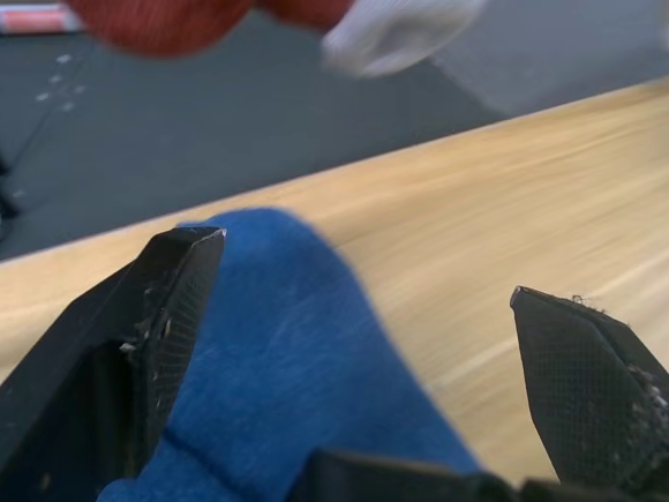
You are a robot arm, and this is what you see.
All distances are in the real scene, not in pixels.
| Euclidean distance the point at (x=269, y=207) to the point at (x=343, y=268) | 4.7 cm |
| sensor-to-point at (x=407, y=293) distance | 19.9 cm |
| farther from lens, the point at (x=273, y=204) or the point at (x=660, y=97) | the point at (x=660, y=97) |
